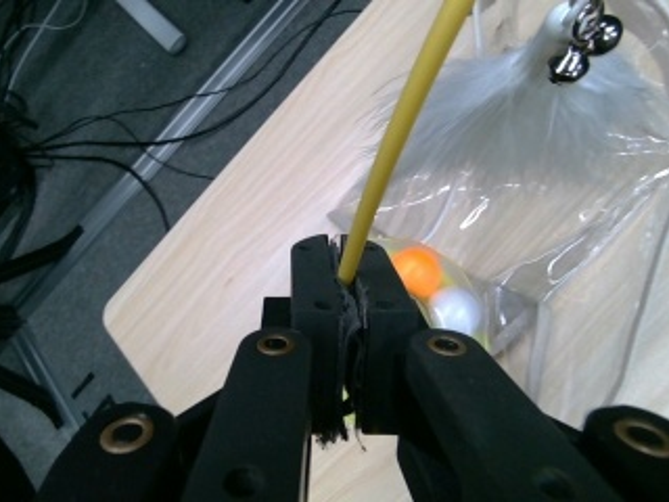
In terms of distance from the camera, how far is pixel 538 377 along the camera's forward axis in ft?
1.34

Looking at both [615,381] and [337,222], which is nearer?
[615,381]

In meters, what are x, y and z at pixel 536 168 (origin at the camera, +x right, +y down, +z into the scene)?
(0.185, -0.076, 0.435)

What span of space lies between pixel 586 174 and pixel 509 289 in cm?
12.5

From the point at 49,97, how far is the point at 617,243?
1.69 m

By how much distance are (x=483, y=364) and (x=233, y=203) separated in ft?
1.52

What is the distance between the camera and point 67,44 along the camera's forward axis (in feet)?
4.83

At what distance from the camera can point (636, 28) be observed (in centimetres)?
43.1

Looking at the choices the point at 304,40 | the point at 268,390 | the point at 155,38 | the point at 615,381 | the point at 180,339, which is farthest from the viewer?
the point at 155,38

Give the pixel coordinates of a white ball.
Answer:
(454, 310)

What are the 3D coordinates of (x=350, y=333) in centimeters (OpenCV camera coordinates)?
(0.3, 1.6, 9.0)

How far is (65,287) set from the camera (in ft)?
4.33

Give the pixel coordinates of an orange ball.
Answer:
(421, 268)

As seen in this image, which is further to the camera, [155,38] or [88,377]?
[155,38]

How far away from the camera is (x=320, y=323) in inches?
3.35

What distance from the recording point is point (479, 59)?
0.46m

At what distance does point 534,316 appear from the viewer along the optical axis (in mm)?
410

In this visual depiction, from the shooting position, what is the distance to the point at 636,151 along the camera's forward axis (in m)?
0.42

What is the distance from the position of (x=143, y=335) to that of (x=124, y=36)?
127.9 centimetres
